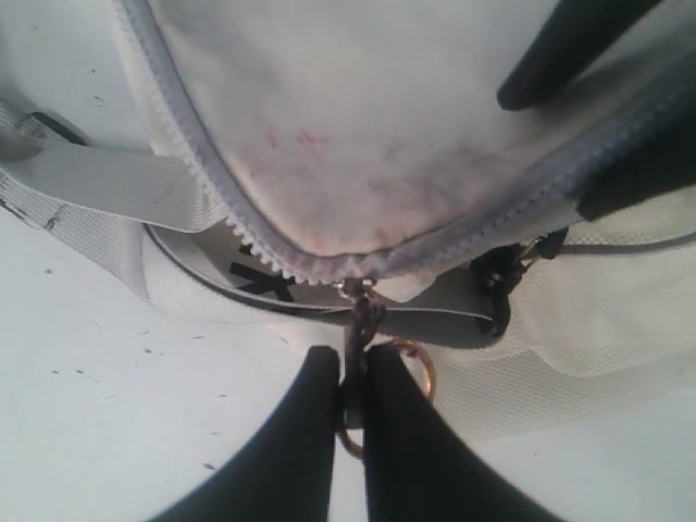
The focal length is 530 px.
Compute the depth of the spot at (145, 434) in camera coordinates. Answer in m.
0.253 m.
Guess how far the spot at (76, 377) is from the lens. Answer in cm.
25.5 cm.
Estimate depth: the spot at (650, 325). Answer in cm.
21.9 cm.
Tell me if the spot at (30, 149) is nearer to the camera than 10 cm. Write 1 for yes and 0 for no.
0
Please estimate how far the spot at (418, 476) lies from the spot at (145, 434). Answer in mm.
219 mm.
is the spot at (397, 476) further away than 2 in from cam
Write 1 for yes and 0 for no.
1
